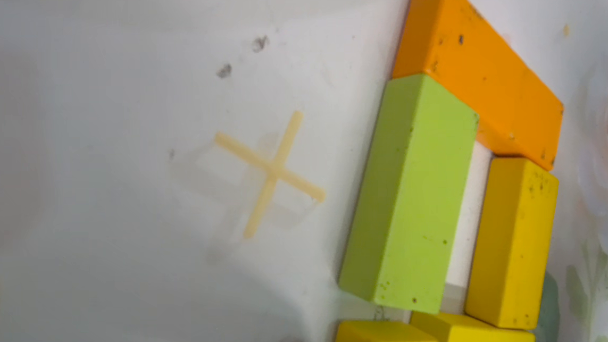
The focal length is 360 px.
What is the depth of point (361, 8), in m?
0.103
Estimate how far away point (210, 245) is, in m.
0.081
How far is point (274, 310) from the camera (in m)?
0.092
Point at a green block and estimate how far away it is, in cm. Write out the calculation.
Pixel: (424, 134)
Edges: (386, 305), (439, 84)
Size in the image = sqrt((439 - 386)^2 + (305 - 84)^2) = 227 px
True size: about 6.0 cm
Depth = focal length * true size / size in the image = 360 * 6.0 / 227 = 9.5 cm
